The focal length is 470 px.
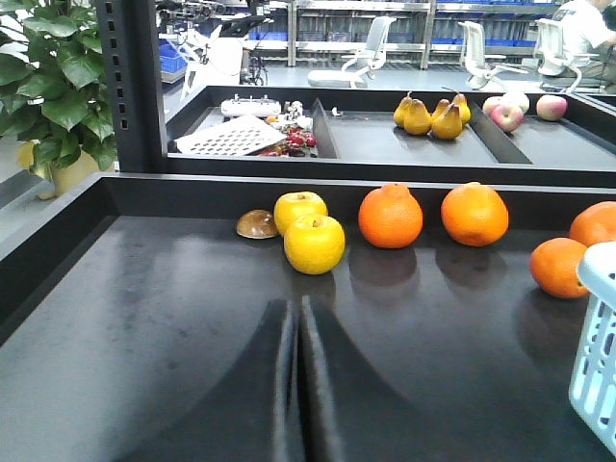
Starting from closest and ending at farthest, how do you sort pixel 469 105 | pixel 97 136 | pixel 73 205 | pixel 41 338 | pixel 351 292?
pixel 41 338 < pixel 351 292 < pixel 73 205 < pixel 469 105 < pixel 97 136

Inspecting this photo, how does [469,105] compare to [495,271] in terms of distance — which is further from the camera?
[469,105]

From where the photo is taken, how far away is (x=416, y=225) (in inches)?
27.91

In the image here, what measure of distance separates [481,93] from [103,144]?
1.689m

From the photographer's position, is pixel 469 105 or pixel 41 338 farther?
pixel 469 105

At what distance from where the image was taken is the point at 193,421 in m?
0.068

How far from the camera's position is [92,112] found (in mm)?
2198

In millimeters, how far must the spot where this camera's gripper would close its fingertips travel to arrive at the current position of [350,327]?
445

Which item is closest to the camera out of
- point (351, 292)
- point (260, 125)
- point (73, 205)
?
point (351, 292)

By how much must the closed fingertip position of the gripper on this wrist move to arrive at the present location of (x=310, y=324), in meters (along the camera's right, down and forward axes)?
(0.002, -0.006, -0.020)

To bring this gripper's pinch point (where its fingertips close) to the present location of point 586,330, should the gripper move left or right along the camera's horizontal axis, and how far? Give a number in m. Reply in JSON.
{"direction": "right", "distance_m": 0.240}

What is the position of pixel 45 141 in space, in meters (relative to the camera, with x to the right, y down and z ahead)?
(-1.197, -0.331, 2.235)

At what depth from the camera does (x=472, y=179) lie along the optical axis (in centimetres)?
89.0

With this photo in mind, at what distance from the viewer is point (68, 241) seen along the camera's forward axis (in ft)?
2.197

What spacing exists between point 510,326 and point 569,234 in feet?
0.988

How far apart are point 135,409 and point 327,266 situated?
11.69 inches

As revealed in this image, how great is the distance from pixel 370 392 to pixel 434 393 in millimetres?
424

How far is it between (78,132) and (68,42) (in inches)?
15.87

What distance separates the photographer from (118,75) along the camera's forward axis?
0.769 meters

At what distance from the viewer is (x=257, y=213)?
767 mm

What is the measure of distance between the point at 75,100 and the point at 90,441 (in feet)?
6.798

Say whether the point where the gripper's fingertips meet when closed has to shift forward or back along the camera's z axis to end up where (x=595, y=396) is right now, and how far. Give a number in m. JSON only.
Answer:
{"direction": "forward", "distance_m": 0.284}

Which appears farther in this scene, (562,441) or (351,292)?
(351,292)

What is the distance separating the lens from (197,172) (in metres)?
0.903

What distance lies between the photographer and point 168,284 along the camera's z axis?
613 millimetres

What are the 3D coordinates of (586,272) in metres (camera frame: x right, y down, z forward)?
(0.231, 0.050, 0.391)

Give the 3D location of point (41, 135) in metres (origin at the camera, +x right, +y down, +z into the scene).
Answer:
(-1.220, -0.360, 2.245)
